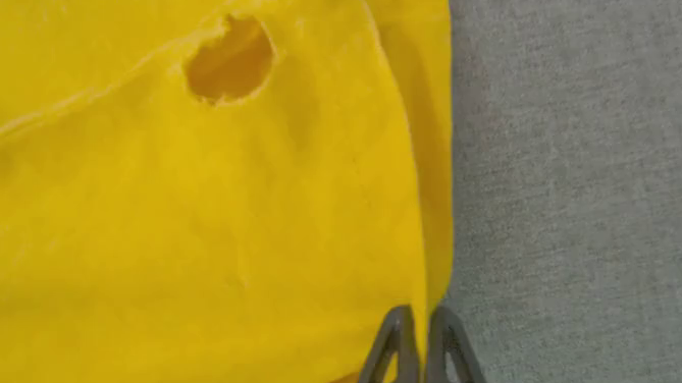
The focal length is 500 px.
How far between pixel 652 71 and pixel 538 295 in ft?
0.21

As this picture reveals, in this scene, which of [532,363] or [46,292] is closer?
[532,363]

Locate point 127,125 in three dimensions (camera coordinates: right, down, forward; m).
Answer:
(-0.055, -0.016, 0.144)

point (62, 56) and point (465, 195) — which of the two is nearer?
point (465, 195)

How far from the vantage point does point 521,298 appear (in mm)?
118

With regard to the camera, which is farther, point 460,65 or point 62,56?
point 62,56

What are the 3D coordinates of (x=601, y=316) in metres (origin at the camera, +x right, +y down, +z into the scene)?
(0.064, 0.030, 0.113)

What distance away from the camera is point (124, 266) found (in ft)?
0.46

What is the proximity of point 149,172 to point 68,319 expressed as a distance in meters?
0.04

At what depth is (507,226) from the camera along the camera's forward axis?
122 mm

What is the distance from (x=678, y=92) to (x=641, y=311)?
0.06 m

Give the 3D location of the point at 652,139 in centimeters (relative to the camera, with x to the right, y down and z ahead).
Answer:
(7.7, -1.4, 11.7)

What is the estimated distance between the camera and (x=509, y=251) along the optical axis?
4.74 inches

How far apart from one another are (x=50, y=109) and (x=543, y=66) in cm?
13.0

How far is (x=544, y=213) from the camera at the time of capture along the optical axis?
0.12 metres

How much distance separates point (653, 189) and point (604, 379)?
0.05m

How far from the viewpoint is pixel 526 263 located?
0.12 m

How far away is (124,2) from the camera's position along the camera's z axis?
152mm

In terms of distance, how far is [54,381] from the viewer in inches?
5.61

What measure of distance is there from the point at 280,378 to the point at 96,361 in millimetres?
51

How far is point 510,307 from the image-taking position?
11.9cm
